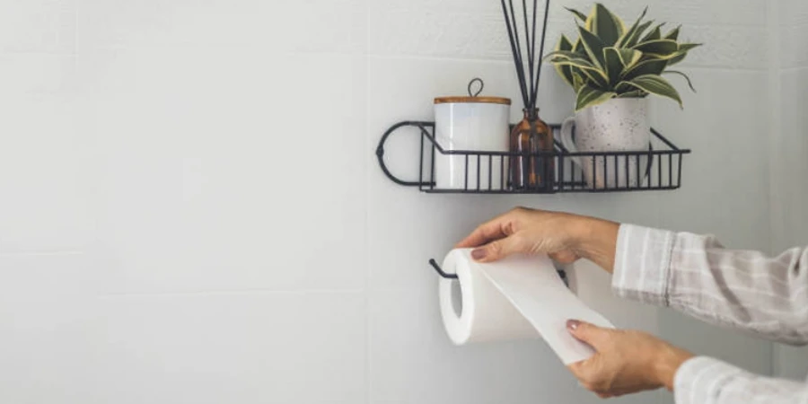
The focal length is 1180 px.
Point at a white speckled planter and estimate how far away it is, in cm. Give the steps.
Position in the image: (610, 138)
Edges: (601, 188), (618, 98)
Size in pixels = √((618 − 601)² + (188 − 98)²) = 92 px
Real size ≈ 9.9 cm
Distance = focal length × real size / size in pixels = 1180 × 9.9 / 92 = 127.0 cm
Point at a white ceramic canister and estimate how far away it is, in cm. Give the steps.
Position in the image: (471, 136)
Edges: (469, 189), (473, 97)
Size in pixels = √((473 − 469)² + (189 − 97)²) = 92 px
Real size ≈ 9.8 cm
Distance = focal length × real size / size in pixels = 1180 × 9.8 / 92 = 125.7 cm
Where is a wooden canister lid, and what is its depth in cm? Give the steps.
Position in the image: (472, 101)
Edges: (434, 100), (510, 101)
Size in pixels = √((510 − 434)² + (101 − 100)²) = 76 px
Real size ≈ 8.0 cm
Distance = focal length × real size / size in pixels = 1180 × 8.0 / 76 = 124.2 cm
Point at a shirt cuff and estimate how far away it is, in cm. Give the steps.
Position in the image: (643, 264)
Edges: (643, 227), (643, 302)
Size in pixels = 302 − 227 = 75 px
Real size ≈ 7.6 cm
Distance = focal length × real size / size in pixels = 1180 × 7.6 / 75 = 119.6 cm
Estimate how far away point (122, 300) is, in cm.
124.6
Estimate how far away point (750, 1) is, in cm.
142.0
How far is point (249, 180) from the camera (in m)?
1.276
